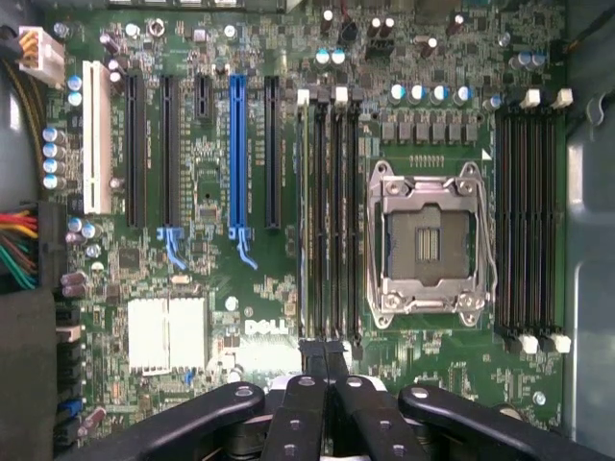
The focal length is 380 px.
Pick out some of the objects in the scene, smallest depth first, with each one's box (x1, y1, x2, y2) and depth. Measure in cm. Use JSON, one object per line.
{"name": "colored wire bundle", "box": [0, 210, 38, 289], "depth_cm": 19.5}
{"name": "white expansion slot", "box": [83, 61, 111, 214], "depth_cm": 21.3}
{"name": "cylindrical capacitor", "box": [100, 33, 120, 55], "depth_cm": 21.4}
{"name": "cylindrical capacitor", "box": [42, 127, 66, 145], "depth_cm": 21.7}
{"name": "cylindrical capacitor", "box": [42, 158, 65, 175], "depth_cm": 21.7}
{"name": "cylindrical capacitor", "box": [42, 143, 66, 159], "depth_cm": 21.7}
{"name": "cylindrical capacitor", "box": [43, 174, 66, 190], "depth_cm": 21.7}
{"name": "blue expansion slot", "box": [229, 74, 258, 270], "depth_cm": 21.9}
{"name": "cylindrical capacitor", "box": [366, 17, 381, 37], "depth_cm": 22.1}
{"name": "cylindrical capacitor", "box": [380, 17, 395, 38], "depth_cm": 22.1}
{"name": "black expansion slot", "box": [124, 74, 147, 228], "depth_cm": 22.2}
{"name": "cylindrical capacitor", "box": [61, 271, 87, 286], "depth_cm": 22.2}
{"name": "cylindrical capacitor", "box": [320, 10, 333, 34], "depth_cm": 22.3}
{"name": "black memory slot", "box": [160, 76, 181, 228], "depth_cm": 22.3}
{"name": "black expansion slot", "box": [264, 76, 282, 230], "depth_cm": 22.4}
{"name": "cylindrical capacitor", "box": [446, 13, 464, 36], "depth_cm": 22.4}
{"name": "cylindrical capacitor", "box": [420, 37, 437, 59], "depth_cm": 22.6}
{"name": "cylindrical capacitor", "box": [430, 85, 448, 106], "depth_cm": 22.7}
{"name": "cylindrical capacitor", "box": [508, 51, 531, 70], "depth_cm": 23.0}
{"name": "green computer motherboard", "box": [46, 4, 565, 437], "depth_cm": 23.1}

